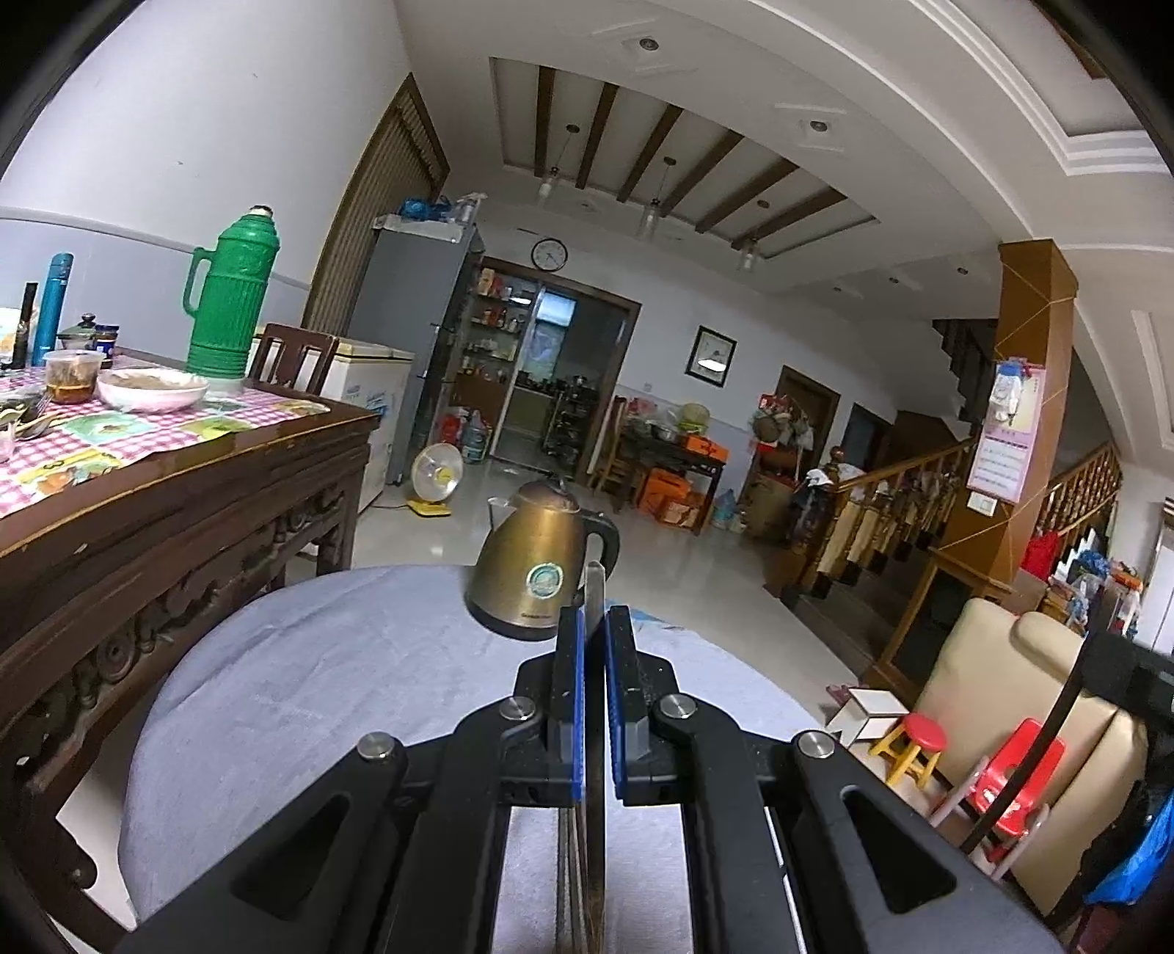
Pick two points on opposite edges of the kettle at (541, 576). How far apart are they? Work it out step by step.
Real size ≈ 22.6 cm
Edge pixels: (526, 640), (563, 486)
Apparent size = sqrt((563 - 526)^2 + (640 - 486)^2) = 158 px
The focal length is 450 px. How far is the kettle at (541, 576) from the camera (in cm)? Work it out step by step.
Distance from the camera = focal length * real size / apparent size = 450 * 22.6 / 158 = 64.4 cm
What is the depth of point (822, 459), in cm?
510.1
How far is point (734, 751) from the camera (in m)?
0.07
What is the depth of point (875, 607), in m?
2.60
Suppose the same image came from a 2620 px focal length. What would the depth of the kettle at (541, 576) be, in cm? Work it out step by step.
Distance from the camera = focal length * real size / apparent size = 2620 * 22.6 / 158 = 374.8 cm
